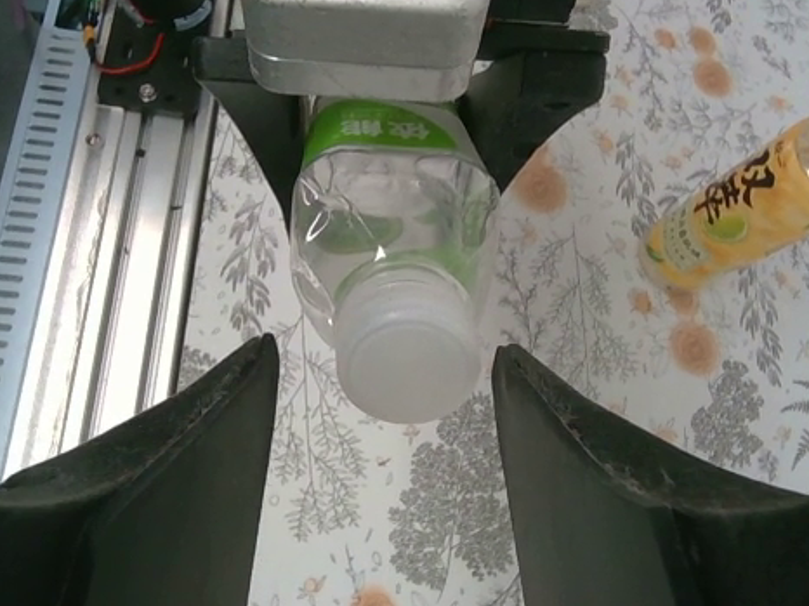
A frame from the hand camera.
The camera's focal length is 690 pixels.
Query: Picture this frame reflected across its horizontal center line. On which side of the aluminium rail at [129, 238], right or left, does the whitish cap at [415, 360] land?
Result: Right
Query: With a depth crop keeping only points farther than some threshold, which of the aluminium rail at [129, 238] or the whitish cap at [415, 360] could be kept while the other is removed?
Result: The aluminium rail
Query: If I poke the aluminium rail at [129, 238] on its left side, will it slide toward the centre of the photo?
Result: Yes
Query: If a fog effect that thickens with distance were added to this image, which of the whitish cap at [415, 360] or the aluminium rail at [129, 238] would look more washed out?
Result: The aluminium rail
